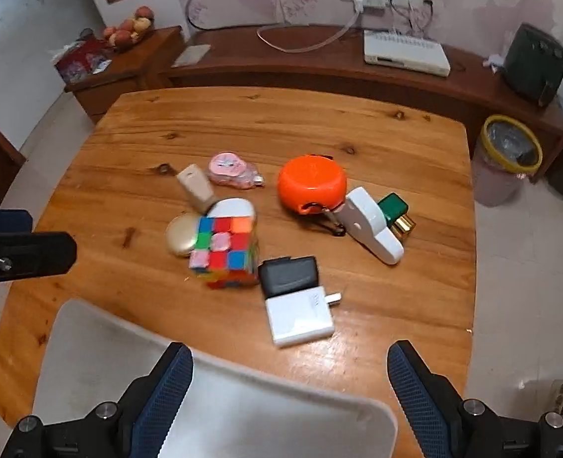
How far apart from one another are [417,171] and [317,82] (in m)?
0.837

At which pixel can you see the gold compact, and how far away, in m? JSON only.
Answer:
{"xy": [182, 236], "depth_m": 0.334}

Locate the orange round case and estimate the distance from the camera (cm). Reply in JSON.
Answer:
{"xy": [312, 185], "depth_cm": 31.0}

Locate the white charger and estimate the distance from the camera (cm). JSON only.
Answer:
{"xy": [297, 317], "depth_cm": 26.7}

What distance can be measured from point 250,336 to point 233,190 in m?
0.180

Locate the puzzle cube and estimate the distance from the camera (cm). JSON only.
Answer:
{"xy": [224, 251], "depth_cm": 27.7}

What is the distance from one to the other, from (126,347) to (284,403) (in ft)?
0.602

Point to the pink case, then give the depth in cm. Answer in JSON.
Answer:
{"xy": [232, 170], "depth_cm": 37.1}

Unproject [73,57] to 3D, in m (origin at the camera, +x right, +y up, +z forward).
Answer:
(-0.881, 0.761, 0.929)

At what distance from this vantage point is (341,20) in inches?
44.06

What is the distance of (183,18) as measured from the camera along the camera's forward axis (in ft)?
3.795

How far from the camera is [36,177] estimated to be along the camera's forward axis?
1508 millimetres

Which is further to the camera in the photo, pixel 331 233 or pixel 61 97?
pixel 61 97

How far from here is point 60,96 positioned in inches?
72.70

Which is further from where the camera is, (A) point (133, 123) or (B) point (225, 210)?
(A) point (133, 123)

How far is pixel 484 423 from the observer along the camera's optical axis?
0.056 m

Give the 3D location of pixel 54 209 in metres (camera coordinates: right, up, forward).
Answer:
(-0.380, 0.045, 0.413)

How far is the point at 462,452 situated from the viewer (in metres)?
0.051

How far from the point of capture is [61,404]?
0.219 m

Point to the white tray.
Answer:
(207, 360)

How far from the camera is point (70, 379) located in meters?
0.236

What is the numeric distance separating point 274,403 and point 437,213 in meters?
0.279

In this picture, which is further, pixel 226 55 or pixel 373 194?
pixel 226 55
